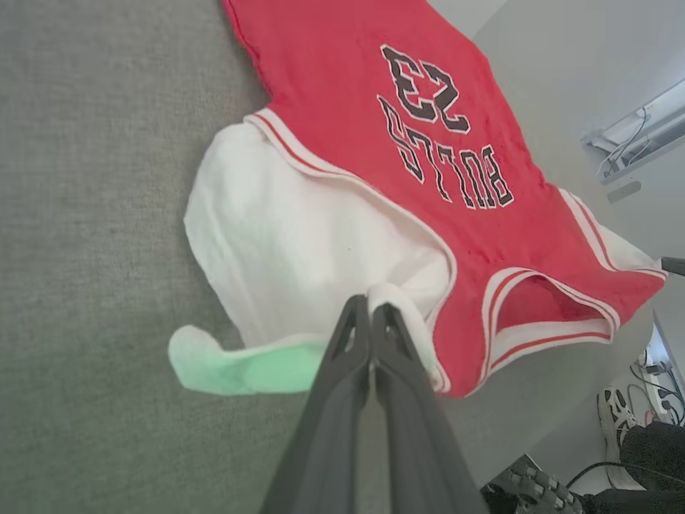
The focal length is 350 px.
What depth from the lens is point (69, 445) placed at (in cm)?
12.6

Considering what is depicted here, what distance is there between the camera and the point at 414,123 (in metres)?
0.276

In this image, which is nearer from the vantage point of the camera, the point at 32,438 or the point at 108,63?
the point at 32,438

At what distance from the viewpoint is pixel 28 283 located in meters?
0.131

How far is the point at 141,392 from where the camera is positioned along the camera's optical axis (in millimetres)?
140

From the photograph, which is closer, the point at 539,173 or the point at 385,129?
the point at 385,129

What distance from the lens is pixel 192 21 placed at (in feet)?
0.670

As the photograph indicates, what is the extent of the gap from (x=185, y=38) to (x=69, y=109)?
0.079 meters

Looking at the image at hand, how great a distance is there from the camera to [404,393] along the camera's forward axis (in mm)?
66

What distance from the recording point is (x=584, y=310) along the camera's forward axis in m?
0.255

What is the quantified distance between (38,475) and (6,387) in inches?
1.23

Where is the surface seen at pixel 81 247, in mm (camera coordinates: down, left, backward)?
(-4, 100, -142)

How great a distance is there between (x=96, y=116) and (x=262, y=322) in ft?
0.385

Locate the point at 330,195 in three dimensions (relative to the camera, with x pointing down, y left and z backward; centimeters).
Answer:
(-2.6, 0.5, -15.1)

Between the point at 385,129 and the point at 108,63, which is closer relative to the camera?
the point at 108,63

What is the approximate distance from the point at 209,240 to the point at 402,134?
16.5cm

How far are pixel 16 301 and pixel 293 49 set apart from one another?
19.0 cm

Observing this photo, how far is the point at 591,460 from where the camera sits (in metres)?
0.797

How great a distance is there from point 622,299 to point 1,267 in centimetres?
37.2

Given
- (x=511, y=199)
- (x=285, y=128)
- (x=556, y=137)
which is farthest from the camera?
(x=556, y=137)

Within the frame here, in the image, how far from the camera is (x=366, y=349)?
77 mm

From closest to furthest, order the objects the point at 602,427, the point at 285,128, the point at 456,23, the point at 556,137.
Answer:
the point at 285,128 < the point at 556,137 < the point at 456,23 < the point at 602,427

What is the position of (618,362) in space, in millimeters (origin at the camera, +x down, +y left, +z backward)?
(131, -340, -401)
